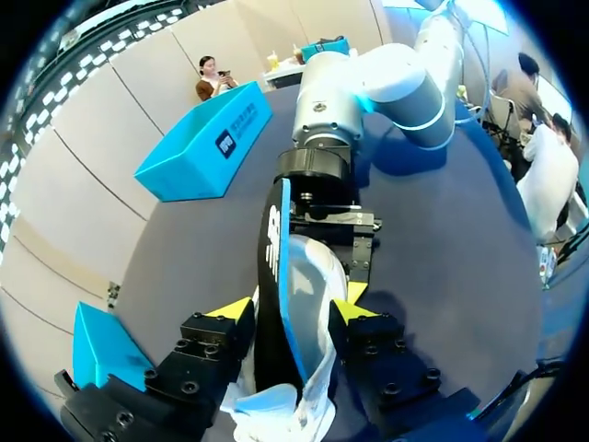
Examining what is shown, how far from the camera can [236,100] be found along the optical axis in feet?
1.338

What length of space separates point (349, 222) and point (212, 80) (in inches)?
86.30

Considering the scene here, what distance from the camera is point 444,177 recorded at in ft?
0.840

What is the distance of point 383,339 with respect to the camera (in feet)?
0.218

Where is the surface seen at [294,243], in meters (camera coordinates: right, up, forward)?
(0.002, -0.014, 0.147)

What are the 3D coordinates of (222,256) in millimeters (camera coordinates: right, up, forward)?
(-124, -55, 325)

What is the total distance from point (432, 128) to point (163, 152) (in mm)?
702

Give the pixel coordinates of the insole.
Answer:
[274,277]

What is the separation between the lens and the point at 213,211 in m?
0.400

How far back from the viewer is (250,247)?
31.4cm

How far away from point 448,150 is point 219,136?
0.492 meters

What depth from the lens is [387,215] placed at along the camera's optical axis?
26.2cm

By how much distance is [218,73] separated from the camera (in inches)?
59.43

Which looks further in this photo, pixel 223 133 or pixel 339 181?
pixel 223 133

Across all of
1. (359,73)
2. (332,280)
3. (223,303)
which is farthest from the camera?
(223,303)

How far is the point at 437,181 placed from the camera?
0.845 feet

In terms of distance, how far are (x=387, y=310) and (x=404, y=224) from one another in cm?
12.3

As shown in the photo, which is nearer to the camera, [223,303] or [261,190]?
[223,303]
